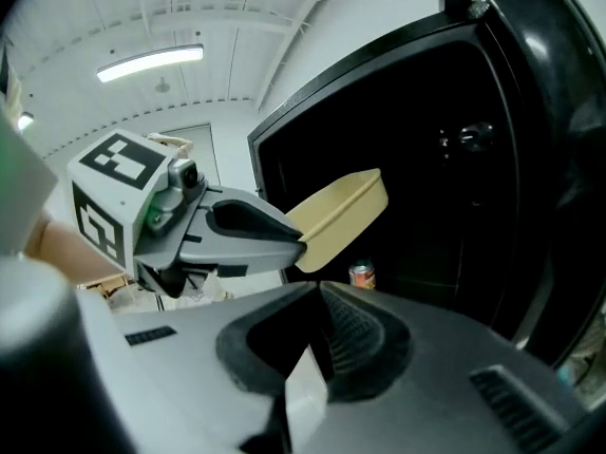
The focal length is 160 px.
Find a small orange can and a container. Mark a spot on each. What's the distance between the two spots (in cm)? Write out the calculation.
Small orange can: pixel (362, 276), depth ≈ 34.2 cm
Container: pixel (343, 210), depth ≈ 16.0 cm
Difference across the image ≈ 17.5 cm
Depth difference = 34.2 − 16.0 = 18.2 cm
Straight-line distance = √(difference across the image² + depth difference²) = √(17.5² + 18.2²) = 25.2 cm
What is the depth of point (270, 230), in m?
0.153
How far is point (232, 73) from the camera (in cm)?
184.3
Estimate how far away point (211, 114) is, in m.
2.413
